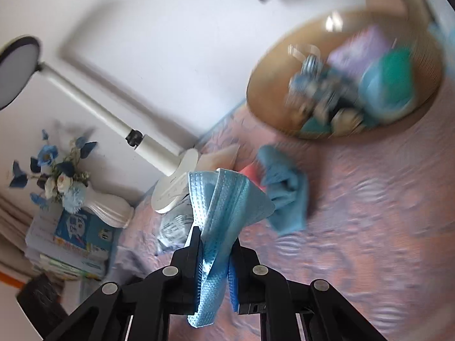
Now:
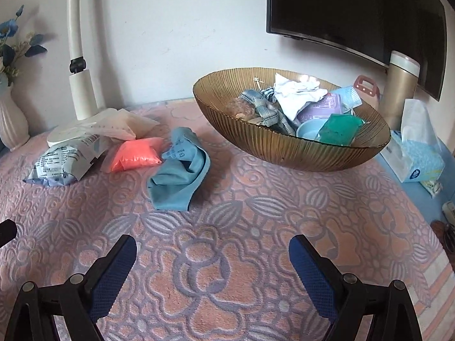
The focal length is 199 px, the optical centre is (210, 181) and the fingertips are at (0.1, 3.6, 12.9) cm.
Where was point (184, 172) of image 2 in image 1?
[287, 192]
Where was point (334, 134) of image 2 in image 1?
[398, 85]
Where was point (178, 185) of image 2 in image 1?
[288, 205]
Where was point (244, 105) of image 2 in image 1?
[300, 97]
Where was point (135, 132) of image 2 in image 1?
[226, 167]
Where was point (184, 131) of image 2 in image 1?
[267, 151]
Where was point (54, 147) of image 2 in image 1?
[165, 217]
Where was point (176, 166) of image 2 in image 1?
[278, 189]
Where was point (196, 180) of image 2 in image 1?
[300, 195]
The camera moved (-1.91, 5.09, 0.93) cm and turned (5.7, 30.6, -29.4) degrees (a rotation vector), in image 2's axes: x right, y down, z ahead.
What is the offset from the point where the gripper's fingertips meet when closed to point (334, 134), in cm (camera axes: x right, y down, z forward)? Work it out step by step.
Match in image 1: (398, 85)
Lens distortion: too large to triangulate
Depth ≈ 18.1 cm
Right of the camera ≈ 13.4 cm
Down from the camera ≈ -5.0 cm
Offset = (right, down, depth) - fingertips = (13.4, -5.0, 18.1) - (0.1, 3.6, 12.9) = (13.3, -8.6, 5.2) cm
If I closed now, would that point be between the fingertips? no
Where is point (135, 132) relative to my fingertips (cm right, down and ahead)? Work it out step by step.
Match in image 1: (226, 167)
Lens distortion: too large to triangulate
Depth ≈ 24.9 cm
Right of the camera ≈ -10.2 cm
Down from the camera ≈ -6.7 cm
Offset = (right, down, depth) - fingertips = (-10.2, -6.7, 24.9) - (0.1, 3.6, 12.9) = (-10.3, -10.3, 12.0) cm
If I closed now, would that point be between the fingertips? no
